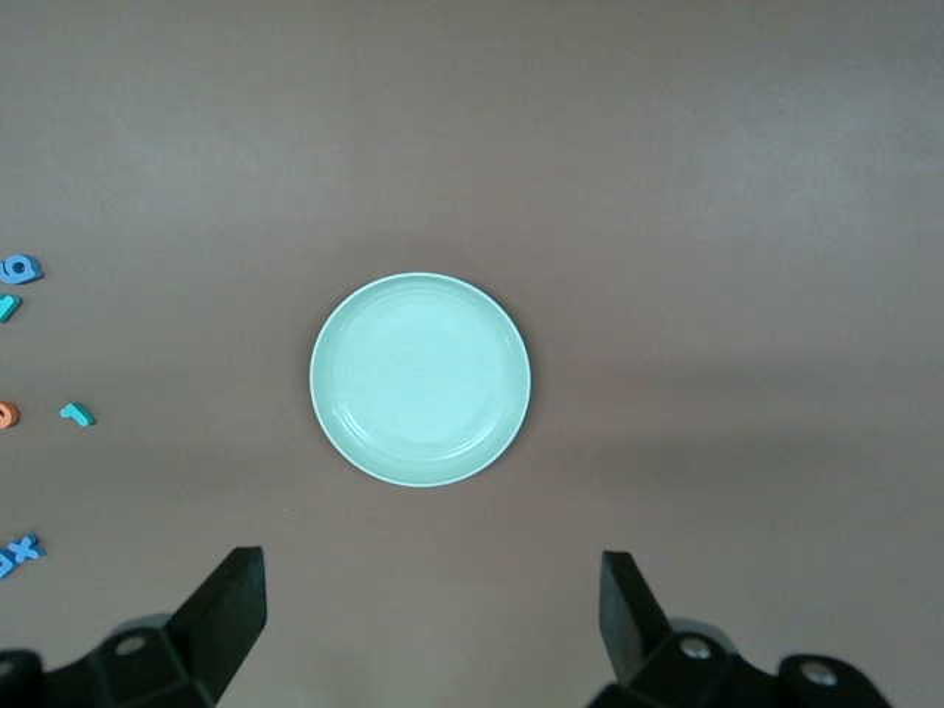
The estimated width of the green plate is 7.8 inches.
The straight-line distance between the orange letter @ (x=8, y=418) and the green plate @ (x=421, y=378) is 15.6 inches.
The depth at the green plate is 21.0 inches.
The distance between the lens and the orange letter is 21.2 inches.
